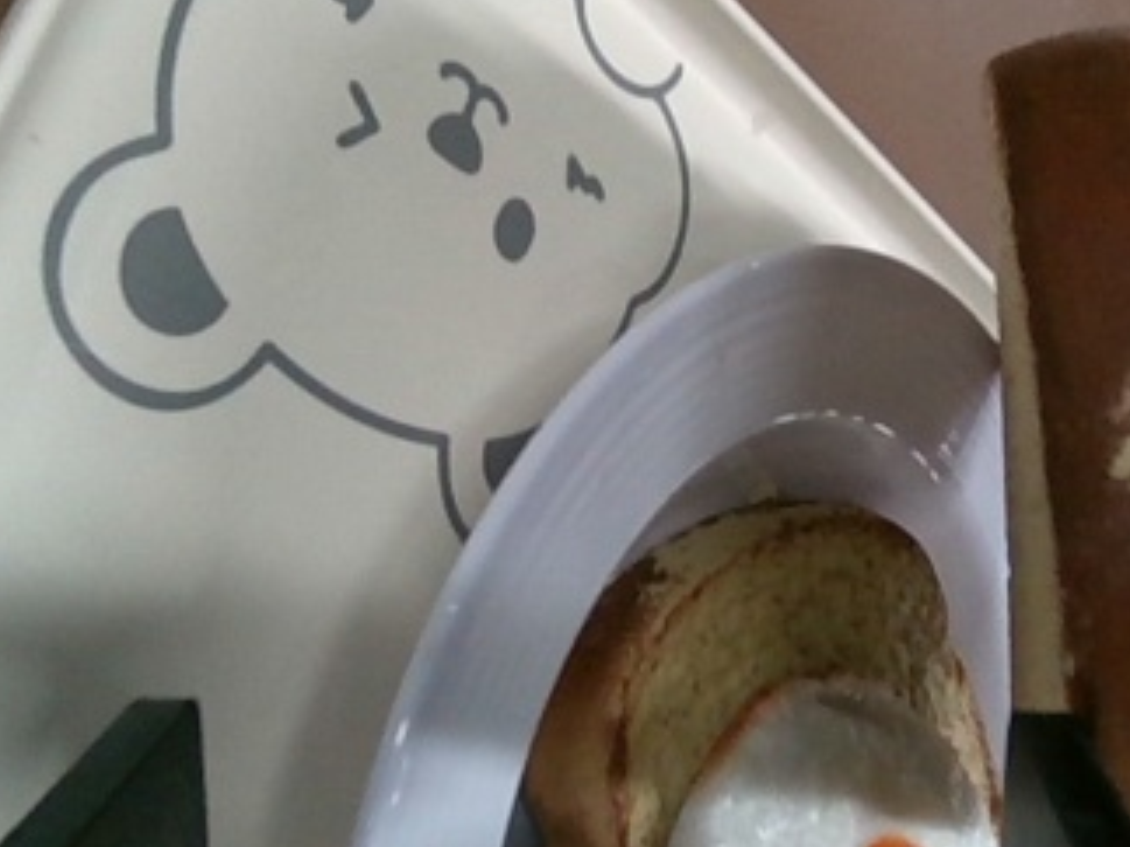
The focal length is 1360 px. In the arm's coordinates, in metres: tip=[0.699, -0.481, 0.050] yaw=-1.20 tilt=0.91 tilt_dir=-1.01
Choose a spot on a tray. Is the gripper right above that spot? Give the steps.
Tray: pixel (358, 113)
Spot straight below the gripper: (493, 755)
Error right in the image ≈ 0.002 m
Error up in the image ≈ 0.088 m
Image right, in the arm's axes = (cos(yaw), sin(yaw)) = (cos(-1.20), sin(-1.20)) = (0.362, -0.932)
Image up, in the arm's axes = (-sin(yaw), cos(yaw)) = (0.932, 0.362)
Move = error right * image right + error up * image up = 0.002 * (0.362, -0.932) + 0.088 * (0.932, 0.362) = (0.083, 0.030) m
Goal = tip + move = (0.699, -0.481) + (0.083, 0.030) = (0.782, -0.451) m
Distance to move = sqrt(0.083^2 + 0.030^2) = 0.088 m
Lined up (within 0.02 m)? 0.088 >= 0.02, so no
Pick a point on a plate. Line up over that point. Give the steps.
Plate: pixel (809, 376)
Spot straight below the gripper: (493, 755)
Error right in the image ≈ 0.076 m
Error up in the image ≈ 0.048 m
Image right, in the arm's axes = (cos(yaw), sin(yaw)) = (cos(-1.20), sin(-1.20)) = (0.362, -0.932)
Image up, in the arm's axes = (-sin(yaw), cos(yaw)) = (0.932, 0.362)
Move = error right * image right + error up * image up = 0.076 * (0.362, -0.932) + 0.048 * (0.932, 0.362) = (0.072, -0.053) m
Goal = tip + move = (0.699, -0.481) + (0.072, -0.053) = (0.771, -0.534) m
Distance to move = sqrt(0.072^2 + (-0.053)^2) = 0.089 m
Lined up to begin with (within 0.02 m)? 0.089 >= 0.02, so no
